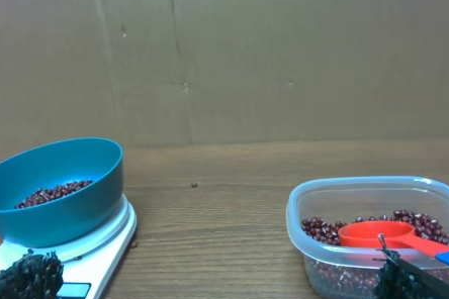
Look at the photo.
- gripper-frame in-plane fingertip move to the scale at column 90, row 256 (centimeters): left by 14.2, down by 17.4
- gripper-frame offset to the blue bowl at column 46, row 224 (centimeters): left by 17.1, down by 12.3, forward by 18.5
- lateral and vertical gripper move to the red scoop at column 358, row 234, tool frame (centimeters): right by 11.9, down by 11.4
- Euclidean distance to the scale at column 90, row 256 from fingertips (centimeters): 30.0
